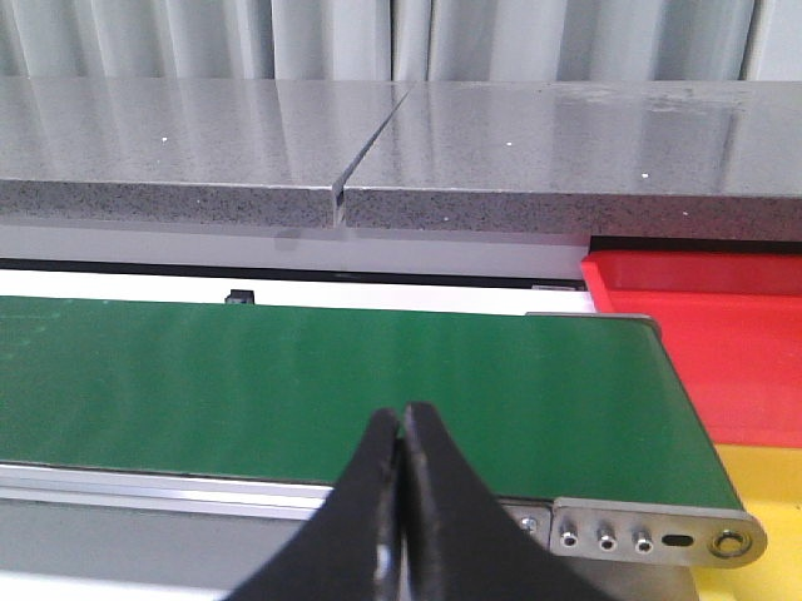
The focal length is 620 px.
Prompt: Poking the green conveyor belt at pixel column 558, row 406 so it moves away from the image's vertical centre line: right or left side?
Response: left

Prompt: If the green conveyor belt at pixel column 558, row 406 were dragged vertically to the bottom of the photo, would the bottom-right quarter contain it?
Response: yes

